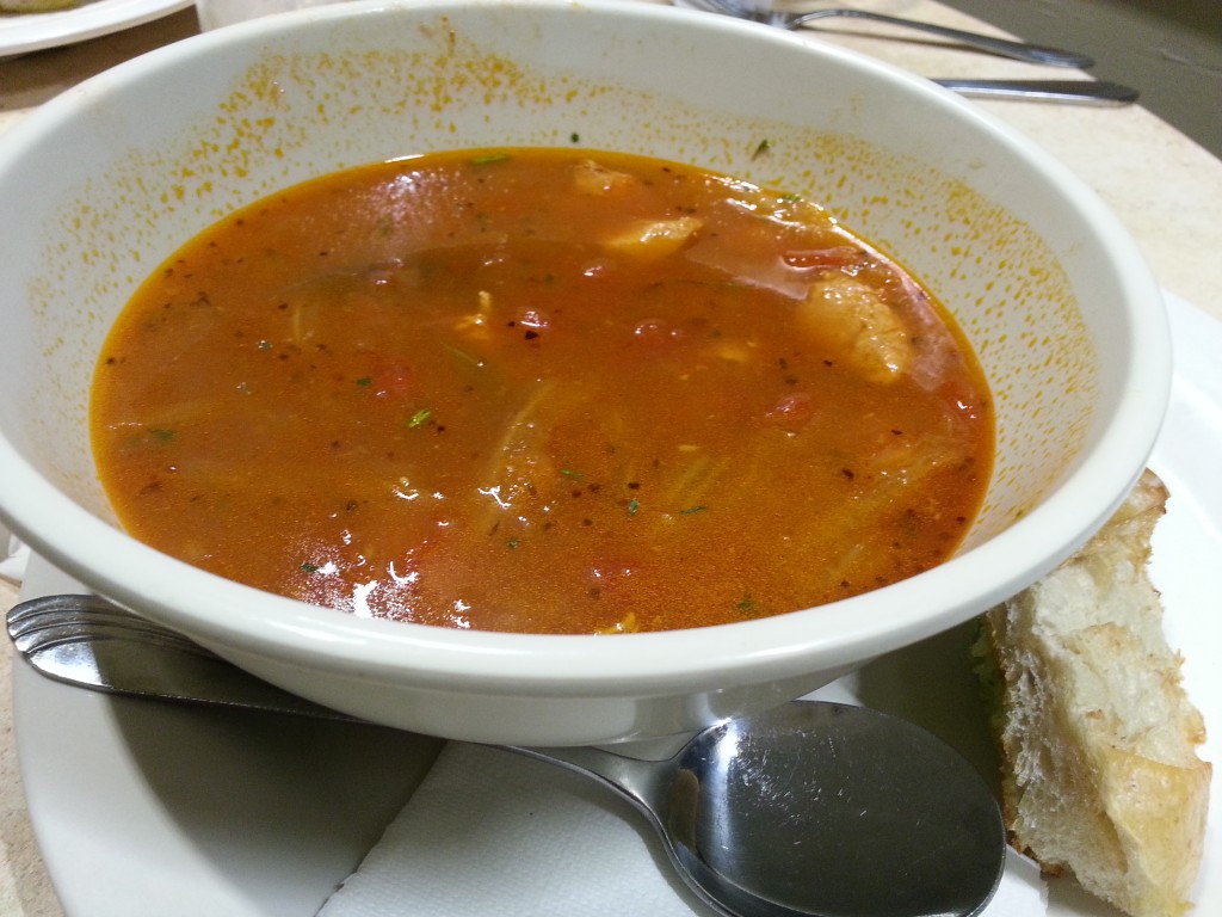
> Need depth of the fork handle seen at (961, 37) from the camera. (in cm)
50.5cm.
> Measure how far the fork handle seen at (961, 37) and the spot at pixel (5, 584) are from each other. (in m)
Roughly 0.362m in a straight line.
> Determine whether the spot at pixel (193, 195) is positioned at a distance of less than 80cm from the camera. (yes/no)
yes
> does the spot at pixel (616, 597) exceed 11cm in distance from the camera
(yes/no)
yes
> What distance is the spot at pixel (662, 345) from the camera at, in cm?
The camera is 32.8cm from the spot at pixel (662, 345).
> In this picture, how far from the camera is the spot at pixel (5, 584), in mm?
I'd estimate 313mm.
